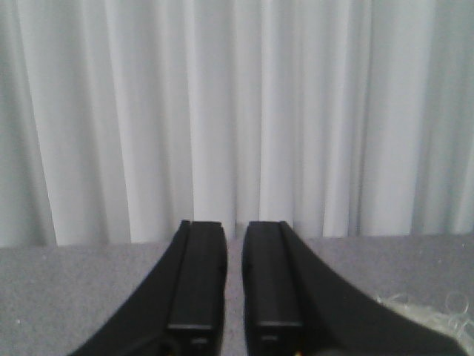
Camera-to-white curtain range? I'd say 66.5 centimetres.
